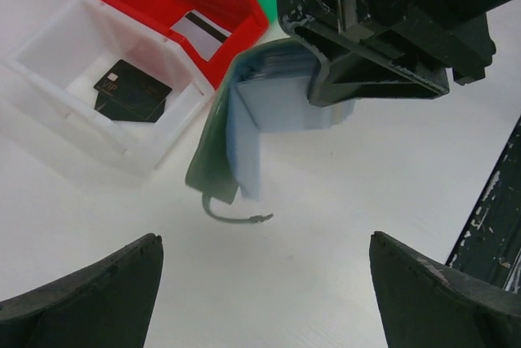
<question>Is the red bin seen at (233, 16) right of the gripper or left of it?</question>
<answer>From what I can see, left.</answer>
<question>how far from the white bin seen at (90, 36) are the gripper tips right now</question>
<answer>Estimated at 412mm.</answer>
<question>How big is the gap between the gripper tips and the black card seen at (131, 96)?</question>
<answer>Approximately 364mm.</answer>
